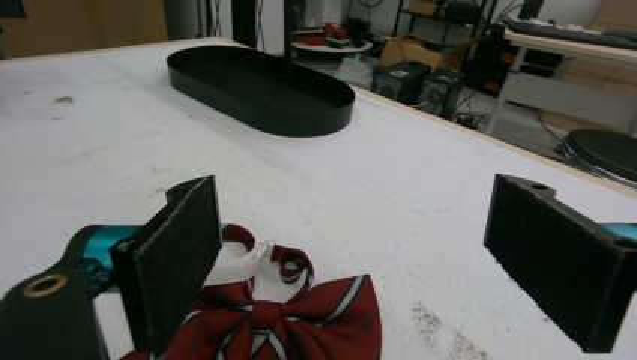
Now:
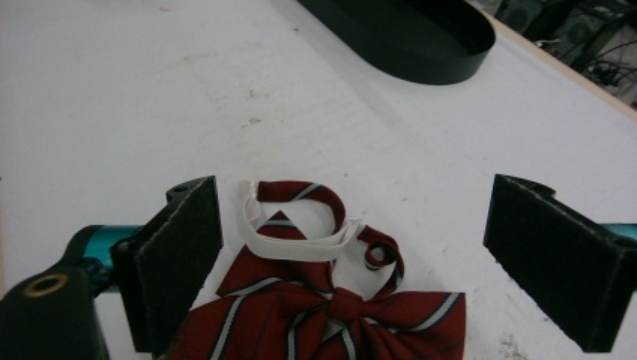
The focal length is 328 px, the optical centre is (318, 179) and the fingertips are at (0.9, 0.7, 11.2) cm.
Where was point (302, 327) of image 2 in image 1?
[230, 346]
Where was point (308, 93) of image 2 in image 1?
[209, 161]
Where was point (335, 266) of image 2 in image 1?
[255, 288]
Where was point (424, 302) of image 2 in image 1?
[335, 288]
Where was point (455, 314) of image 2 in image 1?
[365, 292]
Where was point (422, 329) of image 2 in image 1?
[339, 312]
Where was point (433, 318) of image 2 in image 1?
[346, 299]
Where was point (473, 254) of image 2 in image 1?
[375, 250]
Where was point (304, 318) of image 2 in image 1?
[231, 338]
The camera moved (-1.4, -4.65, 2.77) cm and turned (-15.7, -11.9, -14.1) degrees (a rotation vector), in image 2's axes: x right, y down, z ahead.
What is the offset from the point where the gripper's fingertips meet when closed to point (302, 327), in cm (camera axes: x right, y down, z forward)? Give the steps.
Match in image 1: (230, 346)
Lens distortion: small
With the camera's turn undone = (230, 346) rotated by (15.7, 11.9, 14.1) degrees = (281, 226)
Disparity in y = 226 − 327 = -101 px
Pixels from centre = 226 − 179 = 47 px
Depth = (focal length × move down − pixels from centre × move ahead) / disparity = (328 × (-4.65) − 47 × 2.77) / (-101) = (-1525.2 − 130.19) / (-101) = -1655.39 / (-101) = 16.4 cm
Right of the camera = (x − centre x) × depth / focal length = (302 − 318) × 16.4 / 328 = -0.8 cm
Down from the camera = (y − centre y) × depth / focal length = (327 − 179) × 16.4 / 328 = 7.4 cm
Offset = (right, down, depth) − fingertips = (-0.8, 7.4, 16.4) − (0.9, 0.7, 11.2) = (-1.7, 6.7, 5.2) cm
Would the fingertips close on that exact spot? no
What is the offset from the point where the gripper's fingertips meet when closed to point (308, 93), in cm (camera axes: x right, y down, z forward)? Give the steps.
Match in image 1: (209, 161)
Lens distortion: small
With the camera's turn undone = (209, 161) rotated by (15.7, 11.9, 14.1) degrees = (295, 52)
Disparity in y = 52 − 93 = -41 px
Pixels from centre = 52 − 179 = -127 px
Depth = (focal length × move down − pixels from centre × move ahead) / disparity = (328 × (-4.65) − (-127) × 2.77) / (-41) = (-1525.2 − (-351.79)) / (-41) = -1173.41 / (-41) = 28.6 cm
Right of the camera = (x − centre x) × depth / focal length = (308 − 318) × 28.6 / 328 = -0.9 cm
Down from the camera = (y − centre y) × depth / focal length = (93 − 179) × 28.6 / 328 = -7.5 cm
Offset = (right, down, depth) − fingertips = (-0.9, -7.5, 28.6) − (0.9, 0.7, 11.2) = (-1.8, -8.2, 17.4) cm
Would the fingertips close on that exact spot? no
